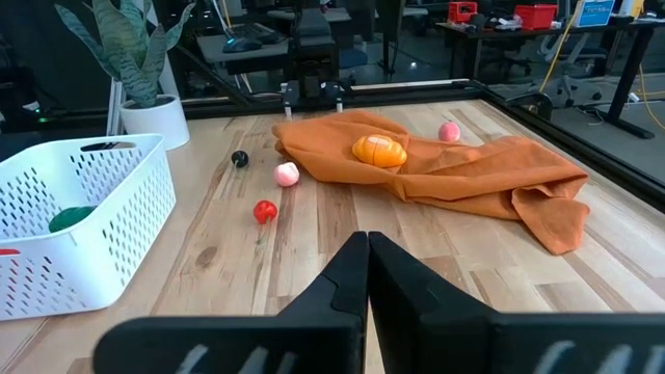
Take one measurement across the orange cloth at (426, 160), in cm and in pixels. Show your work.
Real span ≈ 37.0 cm
Opposite edges: (301, 121), (588, 211)
Apparent span = √((588 - 301)² + (211 - 121)²) = 301 px
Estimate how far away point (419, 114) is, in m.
0.665
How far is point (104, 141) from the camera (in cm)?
39.2
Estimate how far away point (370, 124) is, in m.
0.515
